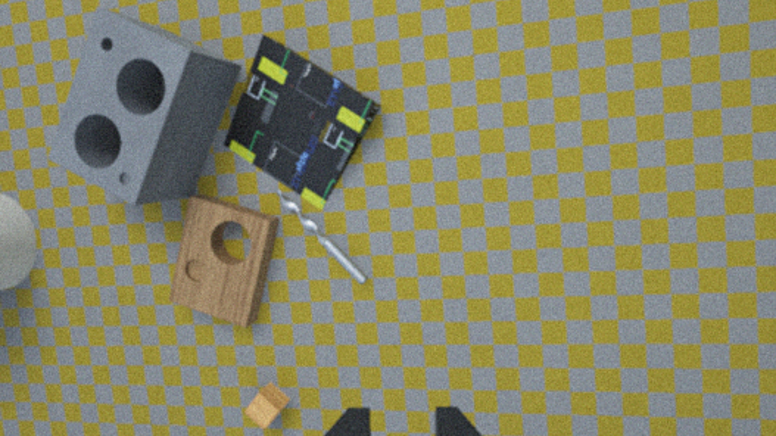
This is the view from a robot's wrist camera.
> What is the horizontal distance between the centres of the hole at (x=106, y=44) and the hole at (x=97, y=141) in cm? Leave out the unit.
6.0
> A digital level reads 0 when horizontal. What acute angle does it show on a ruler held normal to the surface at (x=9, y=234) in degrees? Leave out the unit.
0
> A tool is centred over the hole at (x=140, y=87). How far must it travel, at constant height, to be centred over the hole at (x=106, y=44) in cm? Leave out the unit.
3.4
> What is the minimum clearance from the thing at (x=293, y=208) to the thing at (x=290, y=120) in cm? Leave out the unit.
0.5
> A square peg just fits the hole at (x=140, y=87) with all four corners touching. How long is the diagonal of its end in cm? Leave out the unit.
3.4
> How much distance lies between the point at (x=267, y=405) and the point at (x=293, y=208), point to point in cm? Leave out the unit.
13.9
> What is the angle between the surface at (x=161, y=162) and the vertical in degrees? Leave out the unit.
0
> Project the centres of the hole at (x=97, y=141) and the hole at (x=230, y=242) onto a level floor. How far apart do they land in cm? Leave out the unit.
9.4
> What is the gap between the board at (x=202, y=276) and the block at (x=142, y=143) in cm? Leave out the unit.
0.7
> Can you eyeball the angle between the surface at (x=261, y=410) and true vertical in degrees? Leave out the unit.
89
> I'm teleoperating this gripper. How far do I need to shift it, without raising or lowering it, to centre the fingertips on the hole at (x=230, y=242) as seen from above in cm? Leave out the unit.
17.3
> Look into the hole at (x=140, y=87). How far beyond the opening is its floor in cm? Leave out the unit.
4.0
